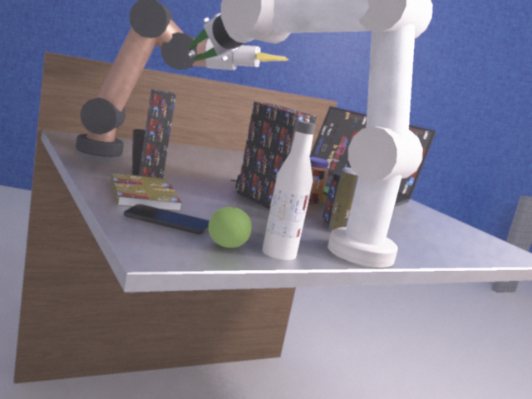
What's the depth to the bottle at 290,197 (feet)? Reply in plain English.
The camera is separated from the bottle at 290,197 by 3 feet.
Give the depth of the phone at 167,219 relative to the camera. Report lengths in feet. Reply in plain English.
The depth at the phone at 167,219 is 3 feet.
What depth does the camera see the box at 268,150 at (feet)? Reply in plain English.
The z-distance from the camera to the box at 268,150 is 4 feet.
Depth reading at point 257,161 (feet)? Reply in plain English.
The estimated depth of point 257,161 from the camera is 4 feet.
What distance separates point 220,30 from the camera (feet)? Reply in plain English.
The camera sees point 220,30 at a depth of 4 feet.
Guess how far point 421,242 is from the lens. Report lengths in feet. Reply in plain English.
The distance from the camera to point 421,242 is 4 feet.
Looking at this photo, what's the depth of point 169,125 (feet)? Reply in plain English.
Along the camera's viewing axis, point 169,125 is 4 feet out.
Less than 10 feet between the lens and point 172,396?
Yes
